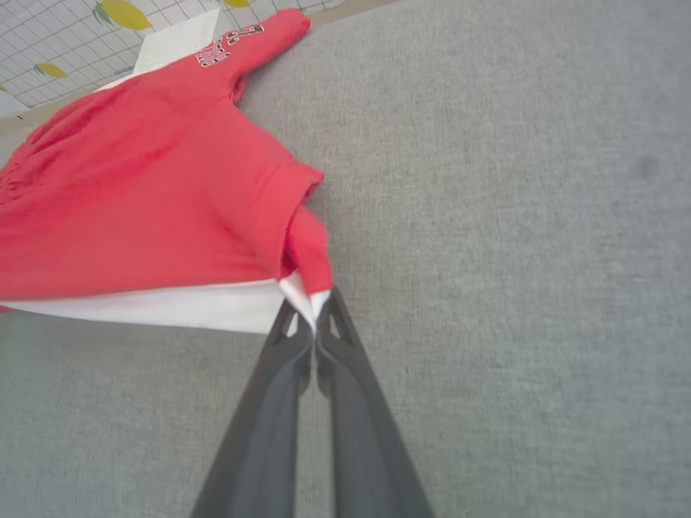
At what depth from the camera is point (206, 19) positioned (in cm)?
71.9

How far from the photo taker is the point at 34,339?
24.3 centimetres

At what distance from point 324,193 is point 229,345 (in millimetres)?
103

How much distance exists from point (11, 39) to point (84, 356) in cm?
104.5

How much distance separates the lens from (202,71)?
271 mm

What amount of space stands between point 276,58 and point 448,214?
19.9 cm

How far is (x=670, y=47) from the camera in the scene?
189mm

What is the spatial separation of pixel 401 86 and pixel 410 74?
0.034ft

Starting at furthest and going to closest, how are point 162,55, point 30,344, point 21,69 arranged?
point 21,69 → point 162,55 → point 30,344

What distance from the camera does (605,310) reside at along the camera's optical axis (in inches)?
6.09

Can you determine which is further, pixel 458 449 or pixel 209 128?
pixel 209 128

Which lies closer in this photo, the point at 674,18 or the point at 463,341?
the point at 463,341

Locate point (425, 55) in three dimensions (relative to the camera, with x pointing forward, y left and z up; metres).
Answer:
(0.233, -0.051, 0.130)

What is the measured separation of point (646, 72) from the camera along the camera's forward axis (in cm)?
18.7

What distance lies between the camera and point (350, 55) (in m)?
0.254

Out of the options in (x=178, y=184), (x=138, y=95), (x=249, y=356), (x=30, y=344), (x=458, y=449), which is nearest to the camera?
(x=458, y=449)

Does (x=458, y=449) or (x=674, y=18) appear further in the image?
(x=674, y=18)

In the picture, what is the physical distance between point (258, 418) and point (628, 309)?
0.157 metres

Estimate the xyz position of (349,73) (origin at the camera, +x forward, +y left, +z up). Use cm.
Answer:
(24.6, -0.3, 12.8)

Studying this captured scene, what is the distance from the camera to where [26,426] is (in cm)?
22.1

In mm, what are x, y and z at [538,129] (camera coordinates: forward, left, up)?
(190, -97, 66)

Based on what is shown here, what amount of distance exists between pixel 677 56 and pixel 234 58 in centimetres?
27.1

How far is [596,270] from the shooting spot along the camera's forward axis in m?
0.161
